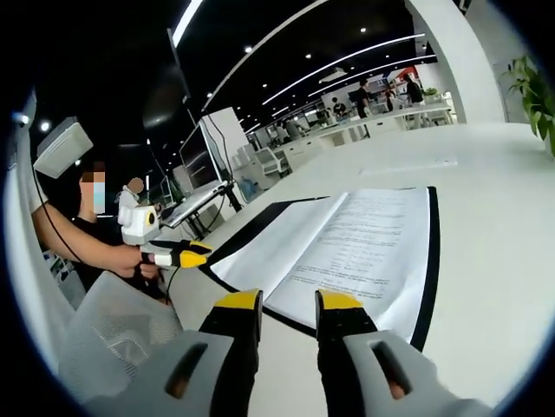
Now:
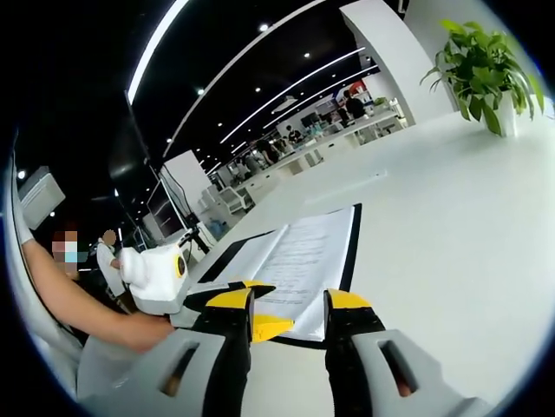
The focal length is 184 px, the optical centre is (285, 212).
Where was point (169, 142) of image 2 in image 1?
[209, 96]
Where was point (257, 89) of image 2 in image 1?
[308, 56]
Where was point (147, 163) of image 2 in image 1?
[187, 104]
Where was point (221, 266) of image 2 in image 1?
[256, 229]
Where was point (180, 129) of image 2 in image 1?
[223, 85]
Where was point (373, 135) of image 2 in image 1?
[420, 124]
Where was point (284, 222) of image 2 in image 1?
[339, 190]
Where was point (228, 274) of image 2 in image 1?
[266, 241]
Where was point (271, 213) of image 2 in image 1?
[320, 178]
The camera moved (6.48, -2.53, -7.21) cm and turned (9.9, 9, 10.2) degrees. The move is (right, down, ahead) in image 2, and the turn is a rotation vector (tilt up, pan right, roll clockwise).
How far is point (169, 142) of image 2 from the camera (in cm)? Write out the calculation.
In image 1: (209, 96)
Lens distortion: too large to triangulate
Depth: about 352.0 cm
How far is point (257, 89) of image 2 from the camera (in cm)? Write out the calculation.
In image 1: (308, 56)
Lens distortion: too large to triangulate
Depth: about 387.9 cm
